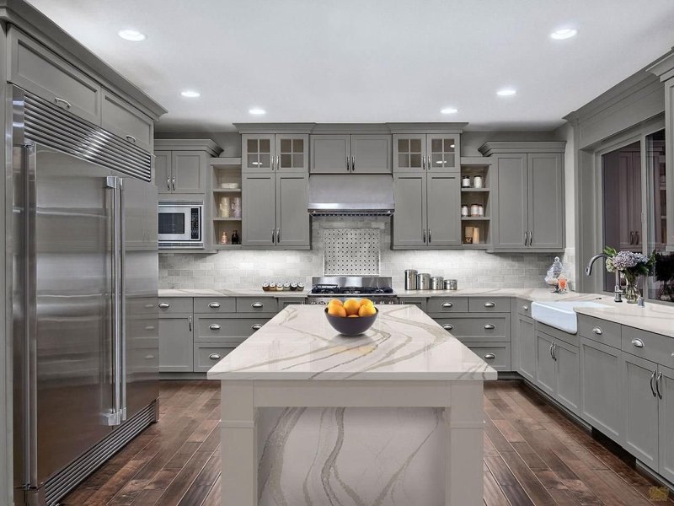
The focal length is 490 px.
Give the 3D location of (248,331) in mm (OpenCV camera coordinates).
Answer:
(-917, 813, 5066)

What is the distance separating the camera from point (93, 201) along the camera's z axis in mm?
2910

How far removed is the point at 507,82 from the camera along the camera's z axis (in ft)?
13.3

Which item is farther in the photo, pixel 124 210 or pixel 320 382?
pixel 124 210

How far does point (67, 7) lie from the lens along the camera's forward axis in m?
2.82

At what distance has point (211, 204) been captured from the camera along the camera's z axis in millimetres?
5453

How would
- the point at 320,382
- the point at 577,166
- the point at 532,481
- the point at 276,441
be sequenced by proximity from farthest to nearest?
the point at 577,166 > the point at 532,481 > the point at 276,441 > the point at 320,382

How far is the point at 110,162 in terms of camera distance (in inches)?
128

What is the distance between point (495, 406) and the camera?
427 cm

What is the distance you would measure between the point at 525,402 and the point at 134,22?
4.24m

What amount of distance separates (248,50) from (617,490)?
11.7ft

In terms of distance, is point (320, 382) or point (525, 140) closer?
point (320, 382)

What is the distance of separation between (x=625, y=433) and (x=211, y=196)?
14.2 ft

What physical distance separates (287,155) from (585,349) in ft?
11.5

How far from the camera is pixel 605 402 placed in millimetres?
3275

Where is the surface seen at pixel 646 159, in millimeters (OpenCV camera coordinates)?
(2626, -789, 4164)

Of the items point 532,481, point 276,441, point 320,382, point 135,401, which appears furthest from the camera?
point 135,401

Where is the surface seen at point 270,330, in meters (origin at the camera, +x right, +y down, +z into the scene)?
(-0.36, 0.41, 2.62)

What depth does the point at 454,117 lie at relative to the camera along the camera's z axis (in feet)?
16.9

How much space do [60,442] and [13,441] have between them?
32 cm

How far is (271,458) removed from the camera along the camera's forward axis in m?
2.07

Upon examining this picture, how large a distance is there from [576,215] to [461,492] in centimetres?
410

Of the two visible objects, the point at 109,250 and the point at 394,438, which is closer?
the point at 394,438
